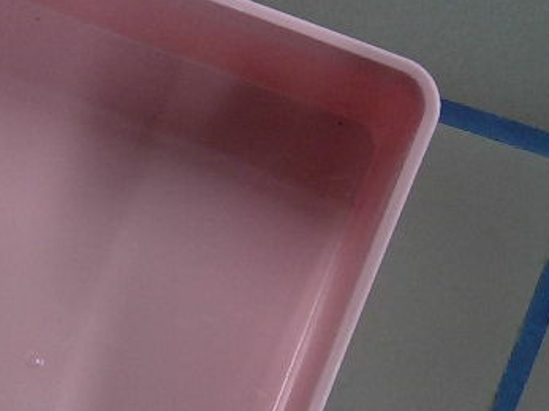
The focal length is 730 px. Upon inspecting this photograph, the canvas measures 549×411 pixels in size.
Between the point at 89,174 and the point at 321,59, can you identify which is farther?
the point at 89,174

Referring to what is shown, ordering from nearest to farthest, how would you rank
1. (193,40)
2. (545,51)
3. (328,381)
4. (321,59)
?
(328,381), (321,59), (193,40), (545,51)

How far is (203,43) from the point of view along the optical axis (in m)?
0.294

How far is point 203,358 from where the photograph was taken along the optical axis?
0.329m

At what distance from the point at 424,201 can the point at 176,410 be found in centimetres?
14.6

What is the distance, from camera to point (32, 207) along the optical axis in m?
0.334

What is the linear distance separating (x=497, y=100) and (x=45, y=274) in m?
0.216

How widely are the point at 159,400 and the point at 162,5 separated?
176mm

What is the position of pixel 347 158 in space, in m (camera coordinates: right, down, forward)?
(0.032, -0.020, 0.322)

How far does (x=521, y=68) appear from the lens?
0.319m

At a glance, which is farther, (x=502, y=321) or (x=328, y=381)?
(x=502, y=321)

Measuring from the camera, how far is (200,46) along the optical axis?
30.2cm

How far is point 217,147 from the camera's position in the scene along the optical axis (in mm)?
327

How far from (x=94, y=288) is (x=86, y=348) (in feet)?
0.093

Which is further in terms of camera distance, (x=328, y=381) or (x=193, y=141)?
(x=193, y=141)

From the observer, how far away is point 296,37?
0.233m

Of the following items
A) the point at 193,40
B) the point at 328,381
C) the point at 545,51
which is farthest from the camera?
the point at 545,51

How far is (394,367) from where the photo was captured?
324mm

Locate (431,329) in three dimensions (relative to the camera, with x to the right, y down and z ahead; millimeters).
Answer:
(68, 54, 323)

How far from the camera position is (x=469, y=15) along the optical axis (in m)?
0.320

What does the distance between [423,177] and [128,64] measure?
5.53 inches

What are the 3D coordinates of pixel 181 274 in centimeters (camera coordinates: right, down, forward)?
(-4.2, 3.1, 32.9)

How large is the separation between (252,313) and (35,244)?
4.17 inches
